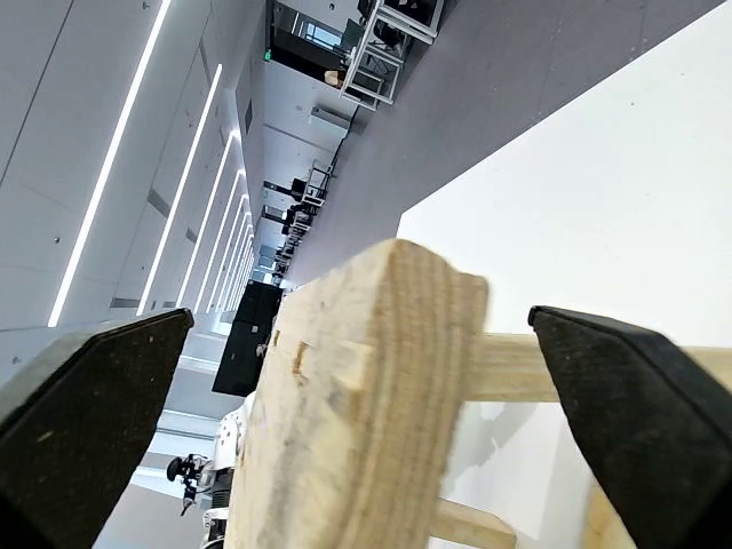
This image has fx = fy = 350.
The distance between the lens and the spot at pixel <670, 277> is 247 mm.
From the spot at pixel <670, 277> to the spot at pixel <675, 211> it is 53 mm.
The camera is separated from the spot at pixel <701, 34> by 267 mm.
Of the two, the spot at pixel <585, 185> and the spot at pixel <415, 414>, the one nearest the camera is the spot at pixel <415, 414>.
